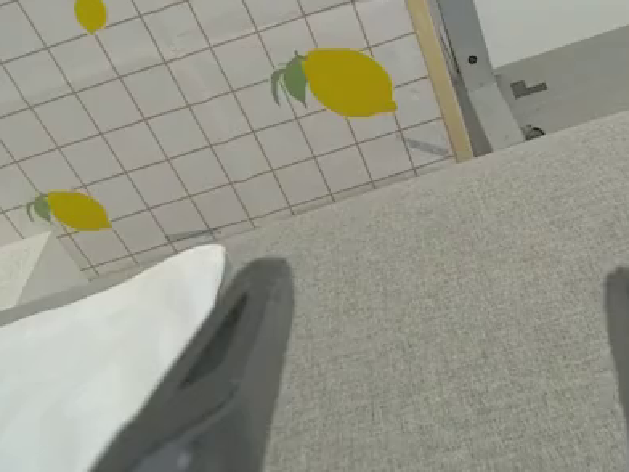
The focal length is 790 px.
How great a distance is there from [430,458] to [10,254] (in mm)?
808

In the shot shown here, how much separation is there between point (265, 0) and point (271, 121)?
0.131 m

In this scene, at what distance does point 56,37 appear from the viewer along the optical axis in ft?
2.628

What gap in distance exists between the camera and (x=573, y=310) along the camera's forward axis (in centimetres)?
23.6

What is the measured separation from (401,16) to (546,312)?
22.88 inches

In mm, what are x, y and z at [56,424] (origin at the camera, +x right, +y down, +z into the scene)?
(-86, 64, 285)

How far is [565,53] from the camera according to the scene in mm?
993

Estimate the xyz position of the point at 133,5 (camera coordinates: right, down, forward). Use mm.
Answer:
(-169, -220, 777)

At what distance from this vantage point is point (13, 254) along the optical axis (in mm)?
930

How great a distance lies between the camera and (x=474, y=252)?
0.916ft

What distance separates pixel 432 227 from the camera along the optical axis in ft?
0.999

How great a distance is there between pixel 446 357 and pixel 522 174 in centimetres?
10.7

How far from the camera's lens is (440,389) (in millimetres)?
232

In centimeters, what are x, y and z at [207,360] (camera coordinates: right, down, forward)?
(-1.2, 1.4, 9.5)

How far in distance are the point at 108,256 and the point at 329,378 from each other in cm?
74.5

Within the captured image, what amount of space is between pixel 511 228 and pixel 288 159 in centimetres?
60.3

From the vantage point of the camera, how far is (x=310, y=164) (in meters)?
0.876

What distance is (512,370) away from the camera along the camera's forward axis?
0.227 metres
